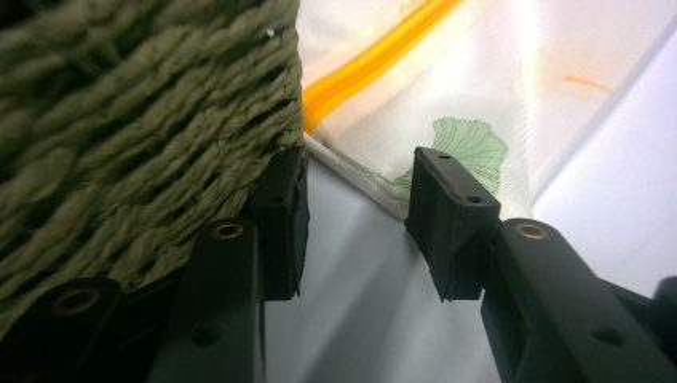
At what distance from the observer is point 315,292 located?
10.0 cm

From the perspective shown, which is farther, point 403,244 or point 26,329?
point 403,244

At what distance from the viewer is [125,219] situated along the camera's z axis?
65mm

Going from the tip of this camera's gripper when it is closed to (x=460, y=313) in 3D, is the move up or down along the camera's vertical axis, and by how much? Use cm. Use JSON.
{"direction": "down", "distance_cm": 4.0}

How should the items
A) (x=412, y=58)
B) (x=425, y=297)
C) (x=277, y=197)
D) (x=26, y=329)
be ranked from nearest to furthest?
(x=26, y=329) → (x=277, y=197) → (x=425, y=297) → (x=412, y=58)

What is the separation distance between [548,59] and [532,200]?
0.072 meters

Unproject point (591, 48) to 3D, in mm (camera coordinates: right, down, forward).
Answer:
(113, -64, 154)

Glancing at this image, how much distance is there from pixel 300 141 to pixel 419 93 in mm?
64

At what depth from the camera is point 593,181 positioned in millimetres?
123

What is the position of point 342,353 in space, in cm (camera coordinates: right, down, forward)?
(0.1, 4.4, 9.4)

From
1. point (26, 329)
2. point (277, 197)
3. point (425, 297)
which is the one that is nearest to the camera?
point (26, 329)

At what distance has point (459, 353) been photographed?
0.312 ft

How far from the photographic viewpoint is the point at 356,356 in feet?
0.306

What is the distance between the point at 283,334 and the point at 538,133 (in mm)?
115

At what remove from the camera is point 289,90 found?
82 mm

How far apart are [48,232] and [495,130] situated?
0.131m

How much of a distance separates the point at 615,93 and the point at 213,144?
0.527 feet

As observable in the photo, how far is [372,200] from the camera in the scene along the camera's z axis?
11.5 cm

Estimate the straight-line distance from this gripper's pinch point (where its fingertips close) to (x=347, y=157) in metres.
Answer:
0.014

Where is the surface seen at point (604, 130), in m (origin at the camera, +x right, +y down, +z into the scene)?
(0.104, -0.024, 0.134)

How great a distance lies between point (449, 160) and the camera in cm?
9.0

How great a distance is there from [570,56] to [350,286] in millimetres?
140

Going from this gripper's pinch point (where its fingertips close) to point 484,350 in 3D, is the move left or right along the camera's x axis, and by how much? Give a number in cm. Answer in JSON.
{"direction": "right", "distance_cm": 3.6}

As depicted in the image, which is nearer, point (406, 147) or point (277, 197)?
point (277, 197)

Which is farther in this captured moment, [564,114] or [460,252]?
[564,114]

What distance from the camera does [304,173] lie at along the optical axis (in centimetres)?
8.9

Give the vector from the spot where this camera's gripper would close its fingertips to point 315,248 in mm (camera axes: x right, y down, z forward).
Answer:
(-12, 22, -1)
